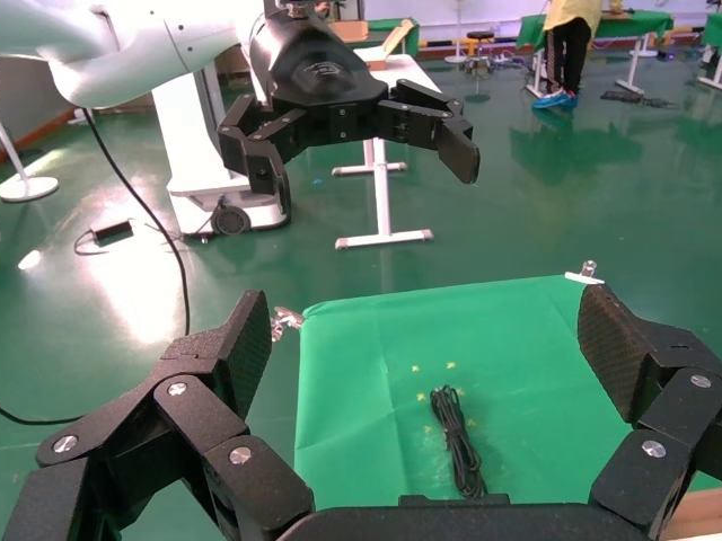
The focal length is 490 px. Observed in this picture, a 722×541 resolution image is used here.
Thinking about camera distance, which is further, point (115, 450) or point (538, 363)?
point (538, 363)

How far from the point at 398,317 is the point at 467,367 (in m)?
0.179

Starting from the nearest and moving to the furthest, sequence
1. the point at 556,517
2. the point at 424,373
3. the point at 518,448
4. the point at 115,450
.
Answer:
the point at 556,517 → the point at 115,450 → the point at 518,448 → the point at 424,373

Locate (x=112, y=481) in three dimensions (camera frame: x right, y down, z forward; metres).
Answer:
(-0.046, 0.039, 0.093)

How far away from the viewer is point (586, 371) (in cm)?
76.9

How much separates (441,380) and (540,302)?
0.937 ft

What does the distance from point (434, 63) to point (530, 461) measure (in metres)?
4.235

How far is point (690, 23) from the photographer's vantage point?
3.995m

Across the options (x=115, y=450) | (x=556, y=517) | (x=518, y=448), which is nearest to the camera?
(x=556, y=517)

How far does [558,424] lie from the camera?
0.690 metres

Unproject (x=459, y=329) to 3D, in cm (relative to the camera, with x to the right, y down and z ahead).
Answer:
(18.0, 10.8, 88.4)

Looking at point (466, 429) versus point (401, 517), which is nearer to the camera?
point (401, 517)

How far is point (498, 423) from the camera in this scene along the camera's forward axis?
2.297 ft

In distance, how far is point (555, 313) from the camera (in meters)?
0.899

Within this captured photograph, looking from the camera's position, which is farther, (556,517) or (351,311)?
(351,311)

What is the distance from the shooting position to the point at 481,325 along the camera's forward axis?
2.909 feet

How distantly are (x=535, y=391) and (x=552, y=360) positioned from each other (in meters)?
0.081

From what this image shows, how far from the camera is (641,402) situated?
0.371 feet

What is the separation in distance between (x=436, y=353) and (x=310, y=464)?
285 mm

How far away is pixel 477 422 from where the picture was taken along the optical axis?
2.319 feet

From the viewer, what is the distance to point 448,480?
0.633 metres

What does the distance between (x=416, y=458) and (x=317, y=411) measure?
0.555 ft

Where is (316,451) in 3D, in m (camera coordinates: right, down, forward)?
(-0.061, 0.253, 0.687)
